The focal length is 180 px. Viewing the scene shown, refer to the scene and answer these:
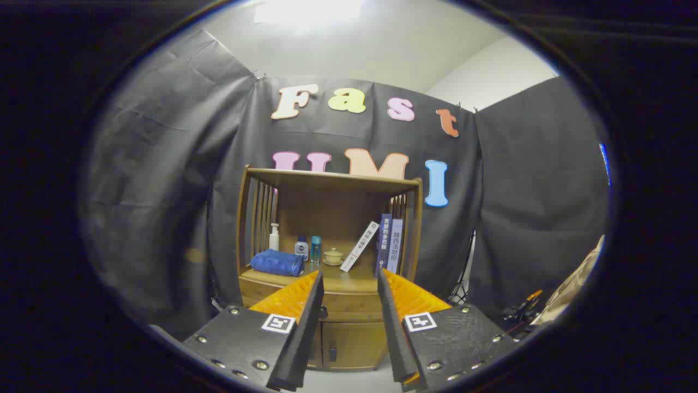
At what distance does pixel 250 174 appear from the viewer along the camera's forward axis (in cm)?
51.1

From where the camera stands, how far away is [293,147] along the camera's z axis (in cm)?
88.2

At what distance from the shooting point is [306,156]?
2.899 feet

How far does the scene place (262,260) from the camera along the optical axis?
20.28 inches

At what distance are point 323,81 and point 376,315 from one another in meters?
1.512

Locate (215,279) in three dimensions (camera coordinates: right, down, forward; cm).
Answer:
(-77.2, 48.4, 68.8)

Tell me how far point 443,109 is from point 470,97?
472 mm

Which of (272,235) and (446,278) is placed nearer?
(272,235)

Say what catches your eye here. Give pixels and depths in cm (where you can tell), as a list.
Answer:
- wooden cabinet (330, 218): 83.0 cm
- white pump bottle (274, 238): 69.6 cm
- lidded tea cup (333, 256): 71.2 cm
- clamp (526, 305)
- tripod leg (464, 272): 103.2 cm
- folded blue towel (278, 263): 52.6 cm

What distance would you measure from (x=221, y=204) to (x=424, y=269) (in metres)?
1.201

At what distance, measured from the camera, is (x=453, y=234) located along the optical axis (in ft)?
3.172

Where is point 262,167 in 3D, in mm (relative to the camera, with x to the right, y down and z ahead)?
(-489, -224, 852)

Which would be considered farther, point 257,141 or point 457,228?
point 457,228

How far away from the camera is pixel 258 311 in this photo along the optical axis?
6.8cm

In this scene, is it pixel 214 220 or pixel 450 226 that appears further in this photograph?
pixel 450 226

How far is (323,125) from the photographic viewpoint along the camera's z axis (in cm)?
91.7

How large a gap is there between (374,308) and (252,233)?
1.626 ft

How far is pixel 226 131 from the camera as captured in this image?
74.4cm
